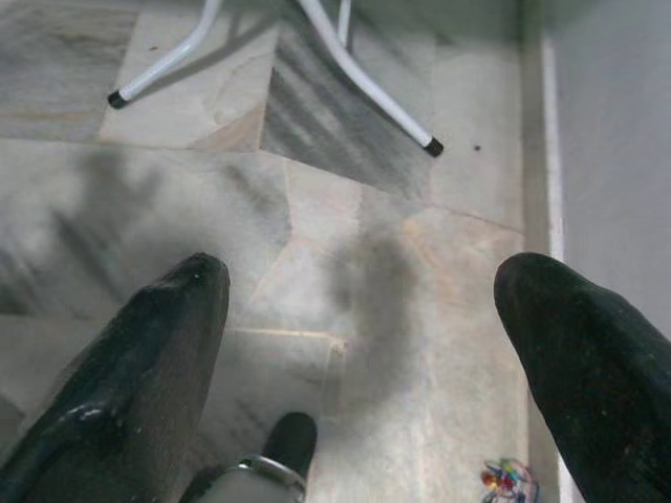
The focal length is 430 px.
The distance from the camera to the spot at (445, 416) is 66.0 centimeters.
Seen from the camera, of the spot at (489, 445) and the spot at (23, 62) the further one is the spot at (23, 62).
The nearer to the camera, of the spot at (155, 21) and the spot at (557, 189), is the spot at (557, 189).
